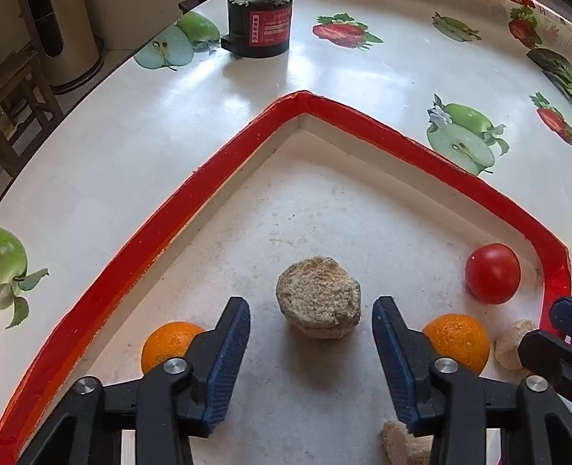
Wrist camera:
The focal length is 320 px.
Query: Depth reading at the point at 165,219, in meters?
Result: 0.143
Query: Of the point at 515,9 and the point at 280,367, which sits deeper in the scene?
Result: point at 515,9
Query: Can you measure the point at 40,174 to the point at 420,157, in meters?
Result: 0.243
Query: From where this photo was taken, how far away is the point at 429,279, in meters?
Result: 0.157
Query: Please report the distance between the lens and the point at 420,157. Use meters.
Result: 0.169
